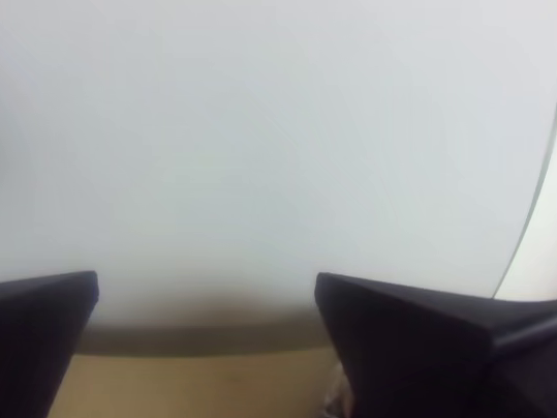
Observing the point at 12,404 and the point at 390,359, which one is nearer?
the point at 12,404

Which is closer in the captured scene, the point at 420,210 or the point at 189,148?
the point at 189,148

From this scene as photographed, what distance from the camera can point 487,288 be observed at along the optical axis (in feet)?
2.359

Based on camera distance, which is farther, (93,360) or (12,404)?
(93,360)

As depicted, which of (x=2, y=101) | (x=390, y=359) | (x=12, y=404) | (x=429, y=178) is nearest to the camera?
(x=12, y=404)

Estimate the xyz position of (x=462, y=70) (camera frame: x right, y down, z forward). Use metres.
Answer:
(0.275, -0.189, 0.437)

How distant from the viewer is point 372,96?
0.440 m

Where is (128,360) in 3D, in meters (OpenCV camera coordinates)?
(-0.210, 0.228, 0.455)

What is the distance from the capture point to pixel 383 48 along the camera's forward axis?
1.334ft

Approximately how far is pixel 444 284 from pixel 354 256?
25.2 centimetres

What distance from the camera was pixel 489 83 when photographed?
1.483 feet

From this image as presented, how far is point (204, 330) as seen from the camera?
62.8 centimetres

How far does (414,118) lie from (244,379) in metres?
0.429

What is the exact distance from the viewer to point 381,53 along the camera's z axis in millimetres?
410

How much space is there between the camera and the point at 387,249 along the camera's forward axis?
1.931 ft

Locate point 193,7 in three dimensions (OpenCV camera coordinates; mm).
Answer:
(-87, -228, 347)

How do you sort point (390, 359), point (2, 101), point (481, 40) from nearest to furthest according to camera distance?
point (390, 359)
point (2, 101)
point (481, 40)

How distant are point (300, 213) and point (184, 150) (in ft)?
0.623

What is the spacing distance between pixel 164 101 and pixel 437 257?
1.776 ft

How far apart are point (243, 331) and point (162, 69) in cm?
48.0

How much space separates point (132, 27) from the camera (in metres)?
0.345

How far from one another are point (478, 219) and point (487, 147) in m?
0.147

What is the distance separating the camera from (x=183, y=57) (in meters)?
0.376
